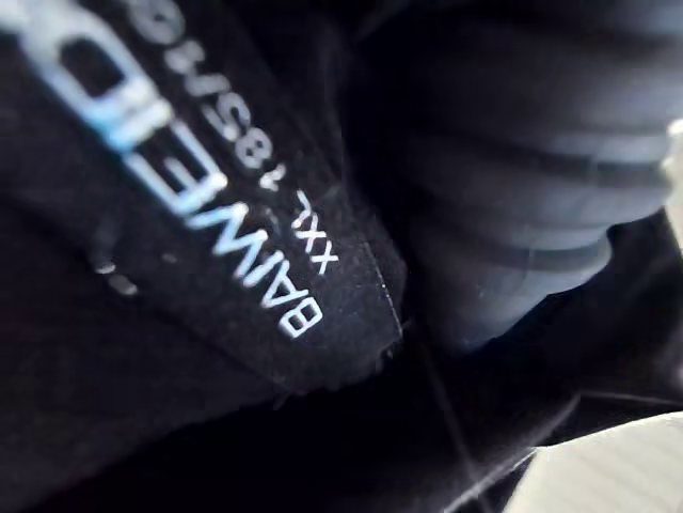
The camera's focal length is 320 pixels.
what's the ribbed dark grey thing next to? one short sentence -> It is next to the black fabric label.
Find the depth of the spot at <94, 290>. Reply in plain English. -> Close to 4.6 centimetres.
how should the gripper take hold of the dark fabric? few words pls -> Pinch a fold gently
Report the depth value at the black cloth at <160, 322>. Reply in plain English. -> The camera is 5.2 centimetres from the black cloth at <160, 322>.
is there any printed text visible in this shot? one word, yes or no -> Yes
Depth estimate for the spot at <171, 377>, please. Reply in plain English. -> Somewhere near 5.4 centimetres.
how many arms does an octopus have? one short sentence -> An octopus has eight arms.
